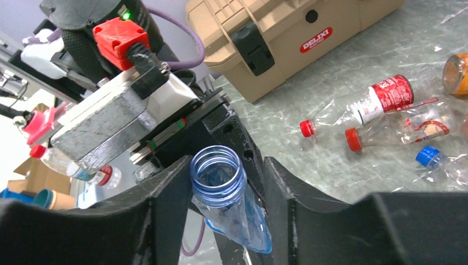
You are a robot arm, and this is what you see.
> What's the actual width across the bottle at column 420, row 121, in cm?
5.6 cm.
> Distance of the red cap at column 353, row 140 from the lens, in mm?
407 mm.
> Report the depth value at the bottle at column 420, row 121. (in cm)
35.7 cm.
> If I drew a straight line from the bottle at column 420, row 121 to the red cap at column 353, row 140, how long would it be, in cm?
9.7 cm.
